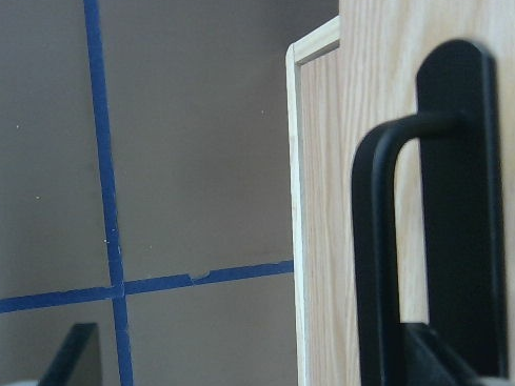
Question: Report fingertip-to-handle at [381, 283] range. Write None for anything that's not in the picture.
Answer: about 4.7 cm

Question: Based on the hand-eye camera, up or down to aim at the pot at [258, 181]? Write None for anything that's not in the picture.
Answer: None

